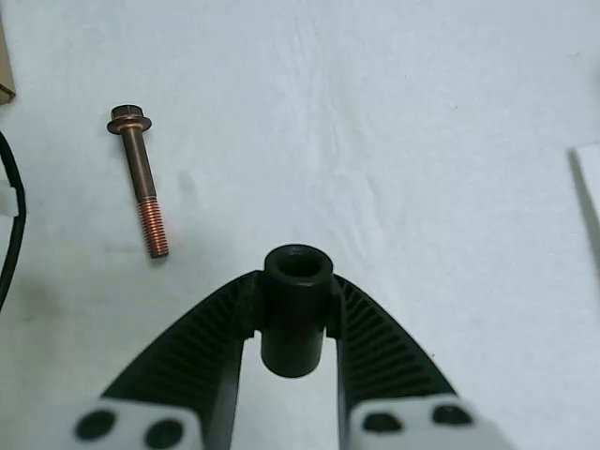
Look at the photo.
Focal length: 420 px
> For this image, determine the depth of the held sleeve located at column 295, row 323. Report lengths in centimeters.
Roughly 12.3 centimeters.
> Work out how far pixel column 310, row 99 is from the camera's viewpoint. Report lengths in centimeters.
Its depth is about 20.5 centimeters.
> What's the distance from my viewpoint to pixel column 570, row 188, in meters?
Close to 0.196 meters.
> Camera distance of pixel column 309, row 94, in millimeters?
Somewhere near 205 millimeters.
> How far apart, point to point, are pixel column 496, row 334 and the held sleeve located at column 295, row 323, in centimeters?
11.4 centimeters or so.
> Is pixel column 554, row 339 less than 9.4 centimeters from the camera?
No.
